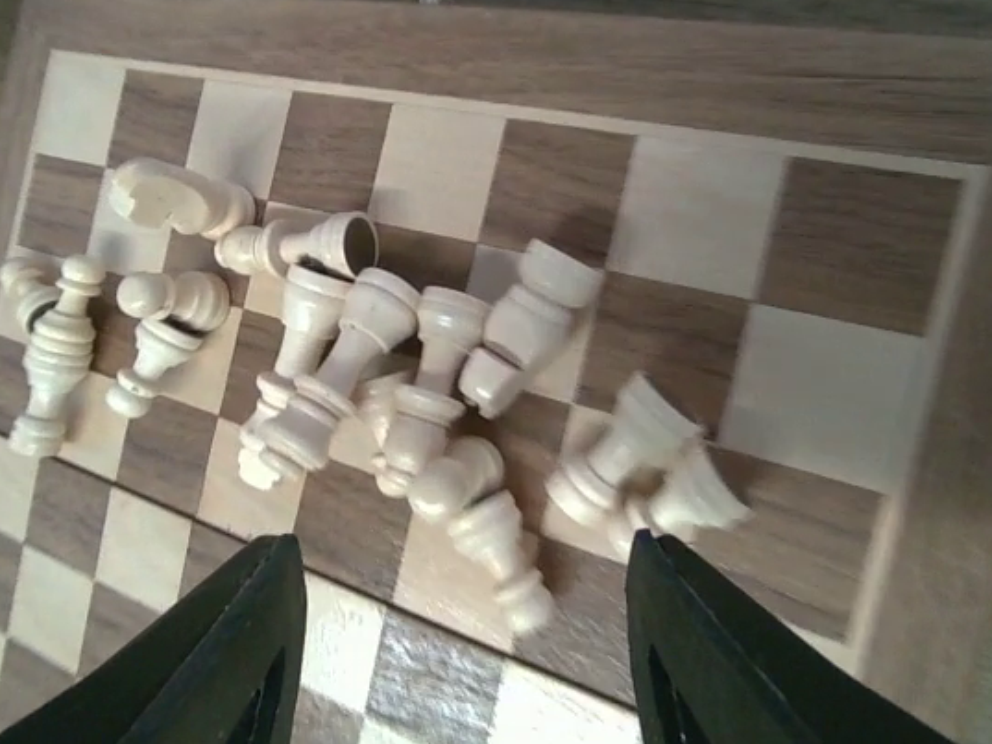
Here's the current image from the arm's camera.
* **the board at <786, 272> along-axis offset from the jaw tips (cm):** 6
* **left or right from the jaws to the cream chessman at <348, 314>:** left
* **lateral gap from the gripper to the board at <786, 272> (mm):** 64 to the right
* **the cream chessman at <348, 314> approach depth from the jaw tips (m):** 0.07
